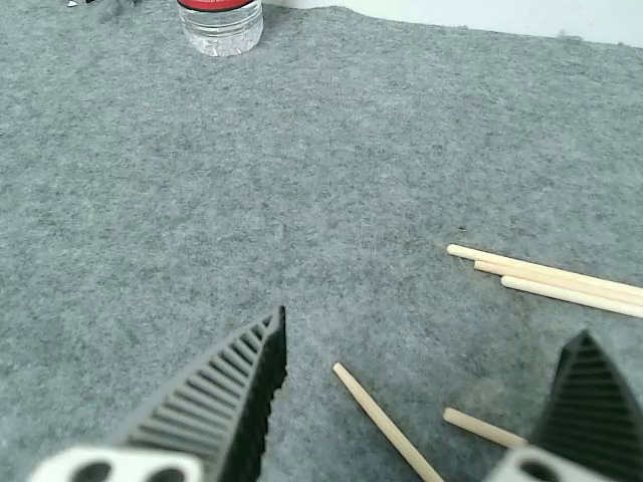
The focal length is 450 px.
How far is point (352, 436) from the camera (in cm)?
17.0
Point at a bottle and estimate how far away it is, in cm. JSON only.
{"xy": [221, 19], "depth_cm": 29.4}
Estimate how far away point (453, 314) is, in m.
0.19
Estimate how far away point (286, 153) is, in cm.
24.9
